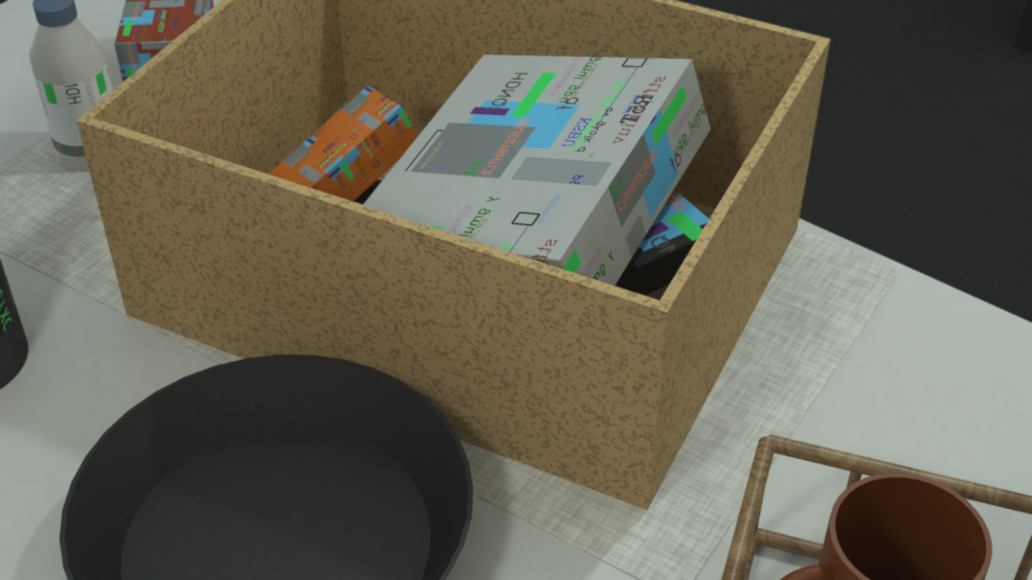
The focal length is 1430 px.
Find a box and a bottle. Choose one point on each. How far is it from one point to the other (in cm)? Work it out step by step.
Box: at (554, 157), depth ≈ 91.8 cm
Bottle: at (67, 76), depth ≈ 107.6 cm
Gap in the image plane ≈ 37.1 cm
Depth gap = 107.6 − 91.8 = 15.8 cm
Straight-line distance = √(gap in the image plane² + depth gap²) = √(37.1² + 15.8²) = 40.3 cm
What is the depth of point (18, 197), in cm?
111.3
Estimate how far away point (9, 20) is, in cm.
130.4
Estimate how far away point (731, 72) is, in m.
1.013
